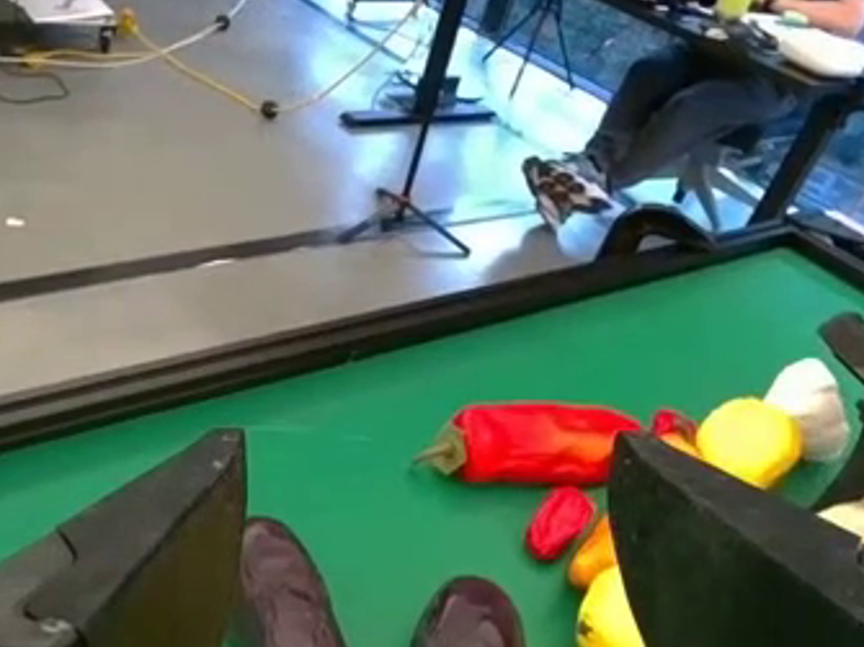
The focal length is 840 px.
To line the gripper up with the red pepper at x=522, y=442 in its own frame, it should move 8 centimeters to the right and 13 centimeters down.
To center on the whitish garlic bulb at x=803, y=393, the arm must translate right.
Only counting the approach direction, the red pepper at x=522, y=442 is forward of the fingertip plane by 27 centimeters.
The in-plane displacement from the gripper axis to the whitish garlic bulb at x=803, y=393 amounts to 25 centimeters to the right and 14 centimeters down.
